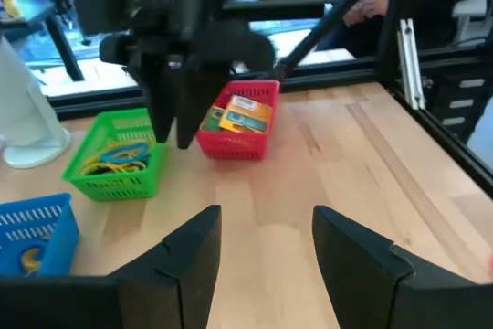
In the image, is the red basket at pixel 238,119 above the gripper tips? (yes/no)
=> Yes.
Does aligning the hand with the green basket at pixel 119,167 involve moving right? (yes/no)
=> no
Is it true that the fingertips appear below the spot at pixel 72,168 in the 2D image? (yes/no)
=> Yes.
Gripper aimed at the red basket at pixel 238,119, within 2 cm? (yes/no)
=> no
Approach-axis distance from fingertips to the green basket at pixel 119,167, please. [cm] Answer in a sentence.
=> The approach depth from the fingertips to the green basket at pixel 119,167 is about 25.5 cm.
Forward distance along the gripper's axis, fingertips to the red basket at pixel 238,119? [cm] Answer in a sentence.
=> Projected onto the approach axis, the distance from the fingertips to the red basket at pixel 238,119 comes to 34.4 cm.
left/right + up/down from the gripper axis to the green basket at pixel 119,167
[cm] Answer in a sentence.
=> To center the green basket at pixel 119,167 on the tool axis, the gripper moves 16.4 cm to the left and 7.3 cm down.
